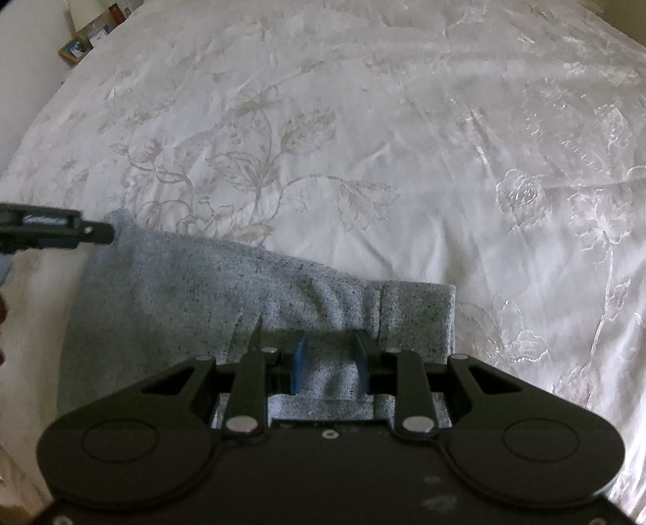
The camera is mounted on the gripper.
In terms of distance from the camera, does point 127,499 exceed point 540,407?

Nope

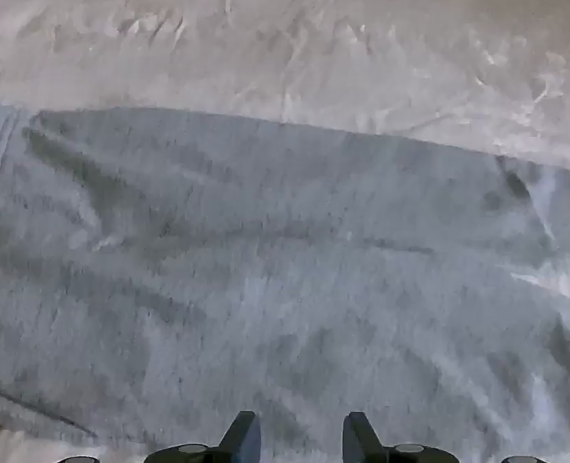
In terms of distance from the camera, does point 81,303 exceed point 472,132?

Nope

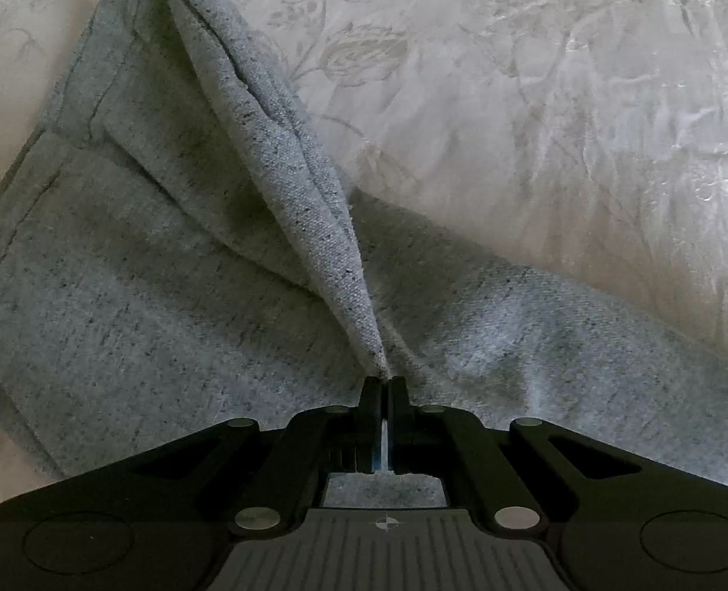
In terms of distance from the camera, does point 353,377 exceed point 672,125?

Nope

